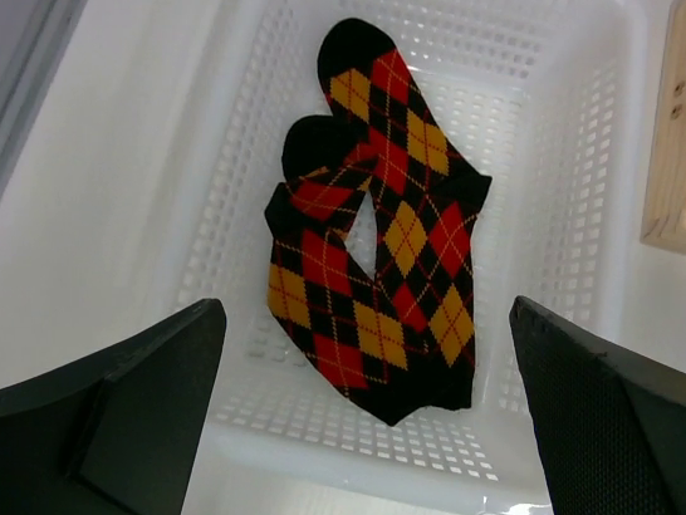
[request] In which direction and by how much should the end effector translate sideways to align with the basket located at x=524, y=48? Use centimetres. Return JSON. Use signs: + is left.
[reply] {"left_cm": -12.5}
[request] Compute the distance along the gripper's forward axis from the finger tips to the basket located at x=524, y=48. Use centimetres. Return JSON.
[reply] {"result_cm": 28.5}
